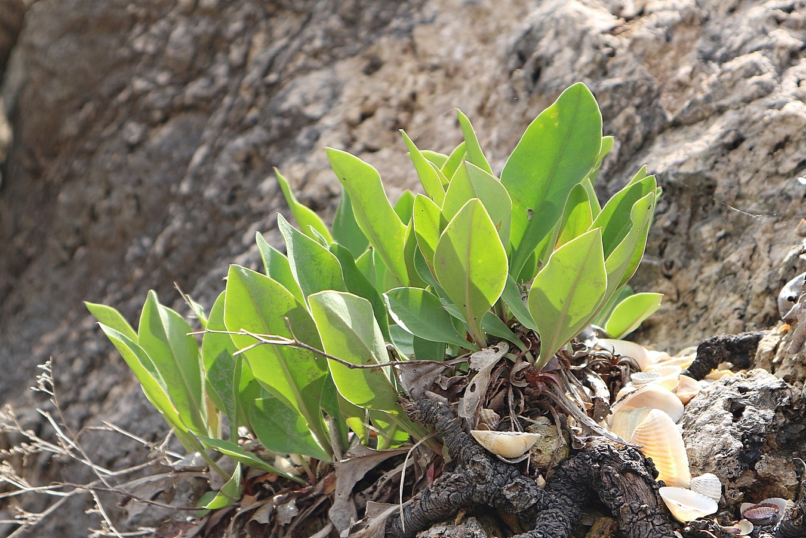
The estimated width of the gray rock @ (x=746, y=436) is 6.5 cm.
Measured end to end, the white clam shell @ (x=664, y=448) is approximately 3.9 cm.
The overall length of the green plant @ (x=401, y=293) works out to 29.1 cm.
